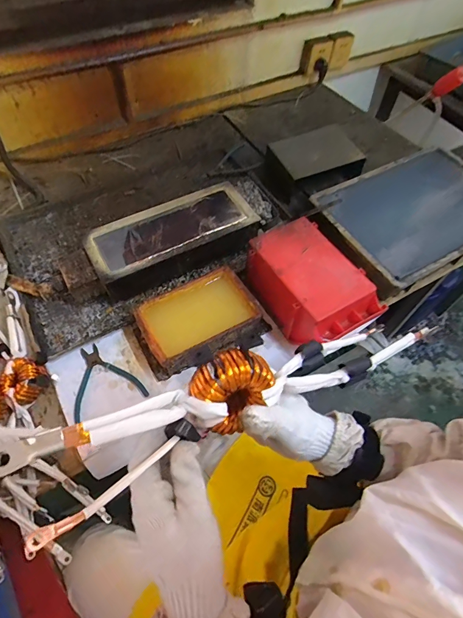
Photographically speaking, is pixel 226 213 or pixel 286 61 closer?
pixel 226 213

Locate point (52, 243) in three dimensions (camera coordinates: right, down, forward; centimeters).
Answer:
(-40.6, -14.9, 78.8)

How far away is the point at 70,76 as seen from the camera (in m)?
0.88

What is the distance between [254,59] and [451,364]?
60.11 inches

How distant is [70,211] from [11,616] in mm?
760

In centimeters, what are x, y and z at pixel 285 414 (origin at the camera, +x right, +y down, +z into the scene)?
(5.0, 9.7, 32.2)

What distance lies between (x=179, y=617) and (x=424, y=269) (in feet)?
2.31

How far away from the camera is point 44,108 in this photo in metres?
0.89

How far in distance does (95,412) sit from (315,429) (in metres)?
0.40

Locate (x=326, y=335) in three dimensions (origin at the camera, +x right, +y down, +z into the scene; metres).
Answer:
(0.166, 0.047, 0.610)

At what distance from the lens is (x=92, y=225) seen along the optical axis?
0.83m

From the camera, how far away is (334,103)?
3.926 ft

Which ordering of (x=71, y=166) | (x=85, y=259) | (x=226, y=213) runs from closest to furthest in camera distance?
(x=85, y=259) < (x=226, y=213) < (x=71, y=166)

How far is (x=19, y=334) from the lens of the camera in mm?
643

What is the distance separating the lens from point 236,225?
71.4 cm

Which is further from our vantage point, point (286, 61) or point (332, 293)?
point (286, 61)

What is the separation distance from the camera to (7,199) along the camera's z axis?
2.895ft

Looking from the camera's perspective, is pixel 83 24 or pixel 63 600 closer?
pixel 63 600

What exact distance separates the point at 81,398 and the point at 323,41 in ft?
4.26

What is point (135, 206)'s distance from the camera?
86.6 centimetres

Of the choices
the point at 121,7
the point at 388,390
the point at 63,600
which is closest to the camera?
the point at 63,600

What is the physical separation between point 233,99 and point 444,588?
4.289 ft

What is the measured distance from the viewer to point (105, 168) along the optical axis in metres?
0.95
